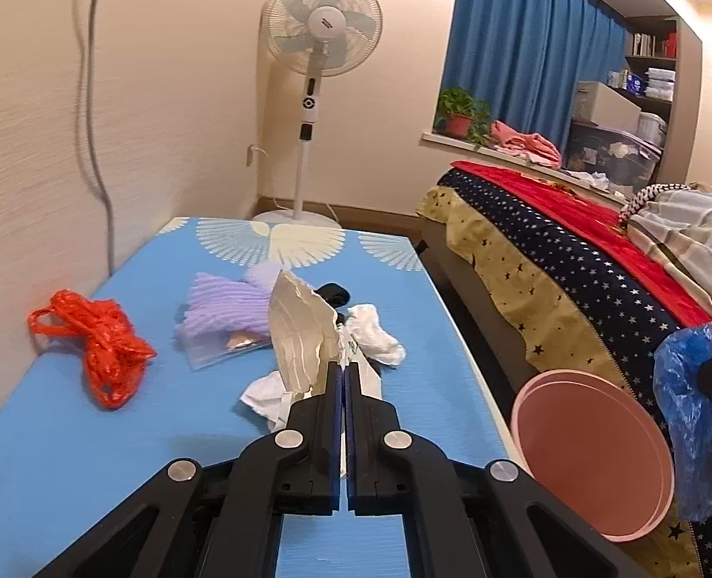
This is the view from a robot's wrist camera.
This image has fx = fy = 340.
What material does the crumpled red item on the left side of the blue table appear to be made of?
It appears to be made of thin plastic.
Hey, which is nearer the camera, the standing fan at pixel <319, 52> or the bin at pixel <588, 451>? Use a full sentence.
Between the standing fan at pixel <319, 52> and the bin at pixel <588, 451>, the one that comes first in depth is the bin.
how far apart the standing fan at pixel <319, 52> and the crumpled white paper wrapper at pixel <301, 335>
Round it. Use a full sentence.
The straight-line distance between the standing fan at pixel <319, 52> and the crumpled white paper wrapper at pixel <301, 335> is 127 cm.
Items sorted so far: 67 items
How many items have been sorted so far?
A total of 67 items have been sorted so far.
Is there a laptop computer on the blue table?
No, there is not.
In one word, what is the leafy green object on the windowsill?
Plant
